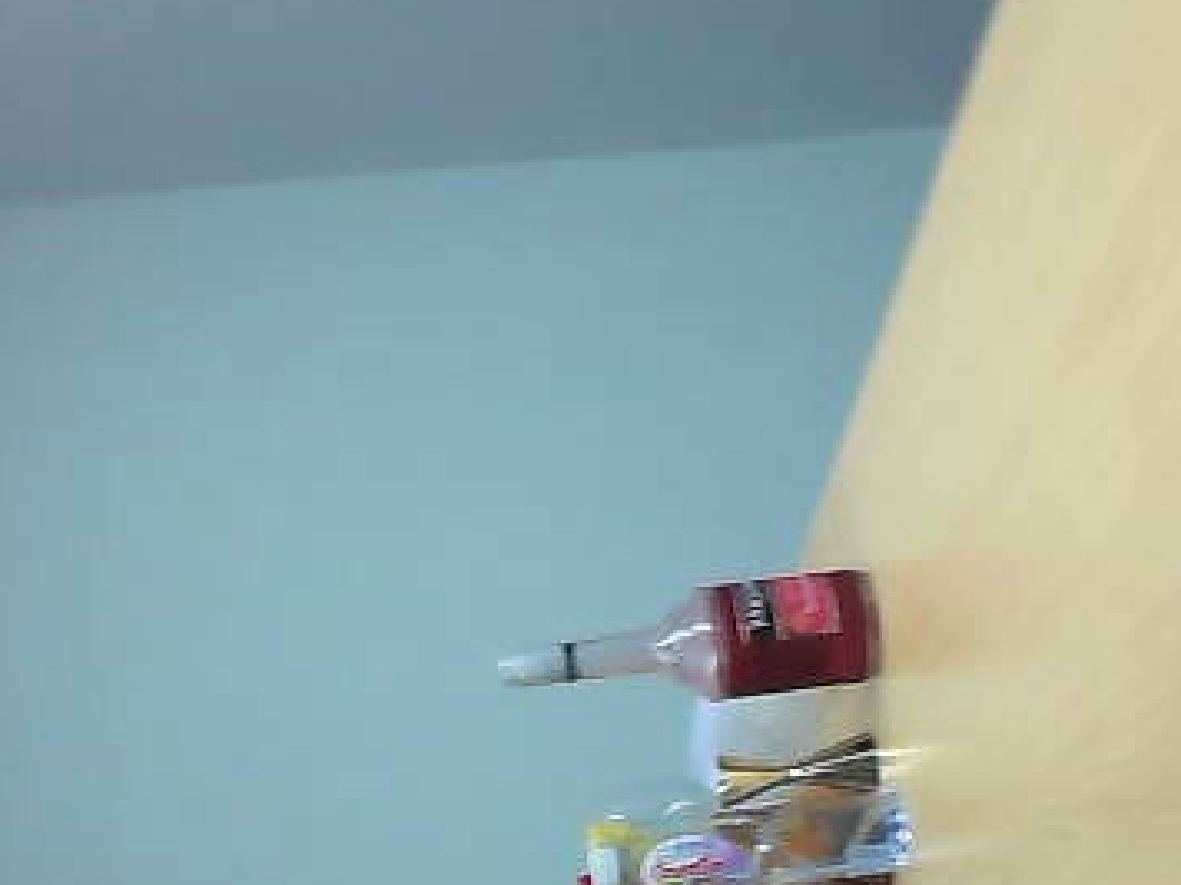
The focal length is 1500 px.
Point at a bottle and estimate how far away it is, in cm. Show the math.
Pixel: (764, 634)
Edge pixels: (498, 669), (873, 622)
Apparent size = sqrt((873 - 498)^2 + (669 - 622)^2) = 378 px
Physical size ≈ 28.9 cm
Distance = focal length * physical size / apparent size = 1500 * 28.9 / 378 = 114.7 cm
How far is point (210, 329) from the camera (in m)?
2.570
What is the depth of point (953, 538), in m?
0.922
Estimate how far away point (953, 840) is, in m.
1.015
